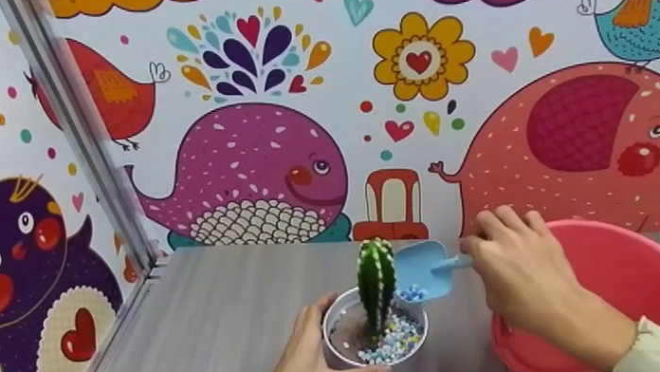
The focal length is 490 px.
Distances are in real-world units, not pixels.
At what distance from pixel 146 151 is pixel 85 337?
316 millimetres

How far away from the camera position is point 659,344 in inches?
14.59

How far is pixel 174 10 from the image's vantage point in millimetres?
712

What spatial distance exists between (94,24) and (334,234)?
49.2cm

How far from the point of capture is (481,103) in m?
0.73

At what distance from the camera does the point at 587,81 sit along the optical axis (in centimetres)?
69.1

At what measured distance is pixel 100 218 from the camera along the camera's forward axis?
0.87 metres

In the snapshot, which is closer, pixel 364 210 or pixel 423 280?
pixel 423 280

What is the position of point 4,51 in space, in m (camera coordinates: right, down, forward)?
(-0.428, -0.176, 0.697)

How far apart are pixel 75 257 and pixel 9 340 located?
0.17 metres

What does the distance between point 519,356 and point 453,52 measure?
41.2cm

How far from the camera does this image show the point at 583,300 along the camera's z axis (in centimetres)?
42.0

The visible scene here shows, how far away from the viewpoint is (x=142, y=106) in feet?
2.62

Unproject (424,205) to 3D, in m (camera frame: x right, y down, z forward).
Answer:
(0.165, 0.034, 0.846)

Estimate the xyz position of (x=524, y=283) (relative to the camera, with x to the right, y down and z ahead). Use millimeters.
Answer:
(180, 90, 440)

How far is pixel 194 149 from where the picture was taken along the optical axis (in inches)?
32.91

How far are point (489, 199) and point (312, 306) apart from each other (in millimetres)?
391

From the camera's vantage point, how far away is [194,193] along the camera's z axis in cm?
88.8

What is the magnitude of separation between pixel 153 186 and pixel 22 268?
0.25 meters
